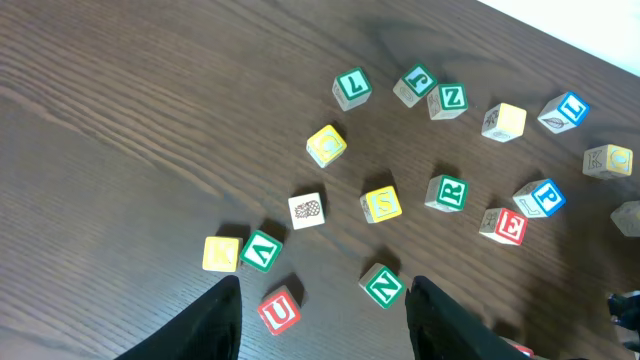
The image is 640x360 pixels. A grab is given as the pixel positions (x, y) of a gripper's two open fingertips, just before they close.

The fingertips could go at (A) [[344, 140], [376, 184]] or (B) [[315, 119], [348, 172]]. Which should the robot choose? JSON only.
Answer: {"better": "B", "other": "finger_hits_object"}

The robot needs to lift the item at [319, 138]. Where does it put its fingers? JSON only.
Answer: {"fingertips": [[306, 165], [343, 135]]}

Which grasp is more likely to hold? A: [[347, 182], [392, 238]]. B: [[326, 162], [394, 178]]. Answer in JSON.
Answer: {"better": "A", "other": "slips"}

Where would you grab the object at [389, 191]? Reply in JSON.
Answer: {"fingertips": [[353, 213], [399, 198]]}

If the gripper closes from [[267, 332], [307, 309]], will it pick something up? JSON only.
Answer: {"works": true}

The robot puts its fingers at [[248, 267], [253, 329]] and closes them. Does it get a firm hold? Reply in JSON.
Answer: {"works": false, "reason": "slips"}

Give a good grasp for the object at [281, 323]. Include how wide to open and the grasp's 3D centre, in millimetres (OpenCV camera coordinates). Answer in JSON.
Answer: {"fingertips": [[256, 322], [303, 290]], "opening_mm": 54, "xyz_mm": [-41, 124, 318]}

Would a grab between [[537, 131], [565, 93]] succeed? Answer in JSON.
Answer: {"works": true}

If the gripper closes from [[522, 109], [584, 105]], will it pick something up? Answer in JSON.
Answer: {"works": true}

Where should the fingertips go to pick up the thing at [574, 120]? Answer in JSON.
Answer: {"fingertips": [[538, 101], [573, 130]]}

